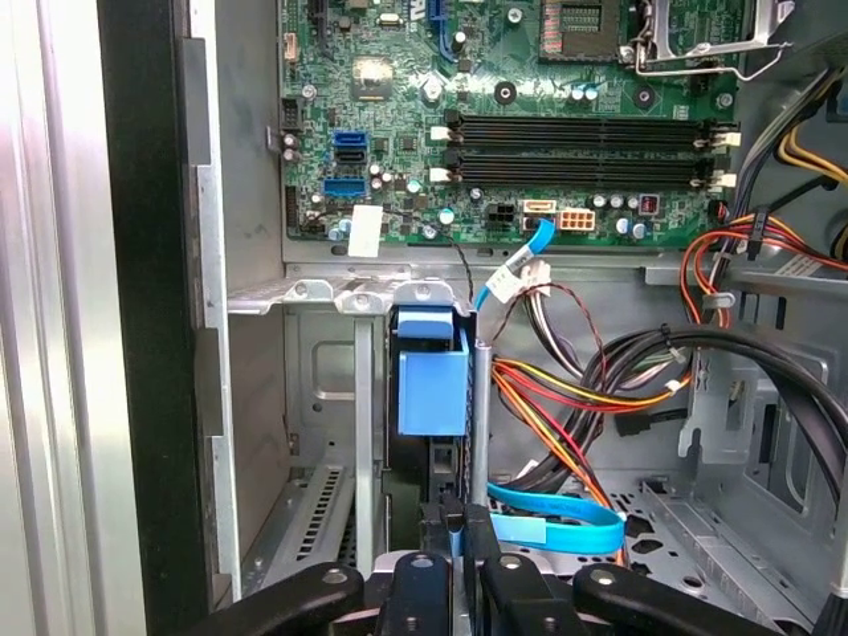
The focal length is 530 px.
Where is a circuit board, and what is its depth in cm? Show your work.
Position in the image: (378, 76)
Edge pixels: (282, 123), (696, 123)
Size in the image = 696 - 282 = 414 px
True size ≈ 21.8 cm
Depth = focal length · true size / size in the image = 530 · 21.8 / 414 = 27.9 cm
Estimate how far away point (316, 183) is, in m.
0.285
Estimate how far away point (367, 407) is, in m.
0.164
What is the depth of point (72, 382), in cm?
32.1
